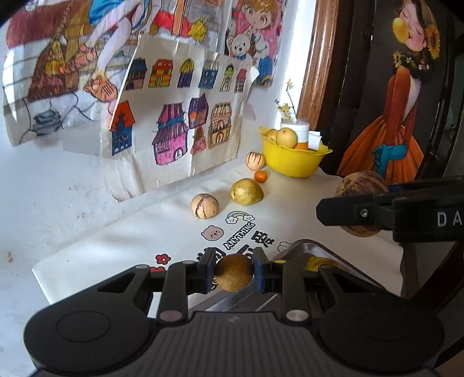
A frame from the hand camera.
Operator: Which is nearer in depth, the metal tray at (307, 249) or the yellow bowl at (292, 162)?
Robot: the metal tray
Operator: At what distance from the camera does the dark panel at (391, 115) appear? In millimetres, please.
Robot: 758mm
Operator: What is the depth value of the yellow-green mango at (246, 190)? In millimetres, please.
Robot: 415mm
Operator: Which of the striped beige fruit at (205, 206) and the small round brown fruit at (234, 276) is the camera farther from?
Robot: the striped beige fruit
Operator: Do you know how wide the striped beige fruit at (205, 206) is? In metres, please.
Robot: 0.052m
